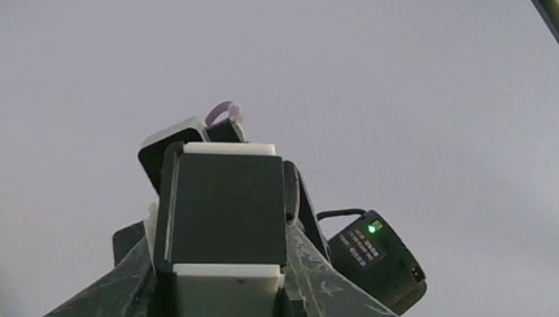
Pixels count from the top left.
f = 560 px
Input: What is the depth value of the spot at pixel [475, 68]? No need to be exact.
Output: 35 inches
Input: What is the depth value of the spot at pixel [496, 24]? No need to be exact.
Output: 35 inches
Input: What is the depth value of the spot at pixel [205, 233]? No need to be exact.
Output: 4 inches
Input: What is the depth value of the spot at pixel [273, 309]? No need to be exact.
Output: 4 inches
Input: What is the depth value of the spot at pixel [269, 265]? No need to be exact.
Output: 4 inches
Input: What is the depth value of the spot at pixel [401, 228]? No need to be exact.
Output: 34 inches
